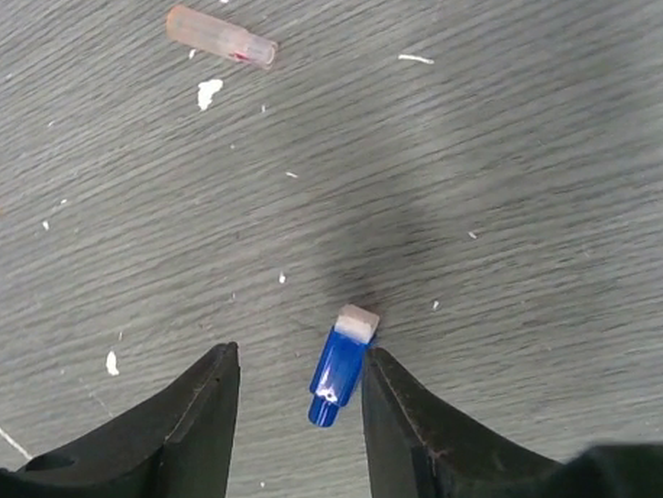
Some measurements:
- From the camera's point of view, which is nearer: the surface at <413, 437> or the surface at <83, 385>?
- the surface at <413, 437>
- What is the depth separation between the surface at <411, 471> and the surface at <281, 249>, the farther of the two?
- approximately 10.5cm
- Would you say the surface at <39, 349> or the surface at <533, 416> is farther from the camera?
- the surface at <39, 349>
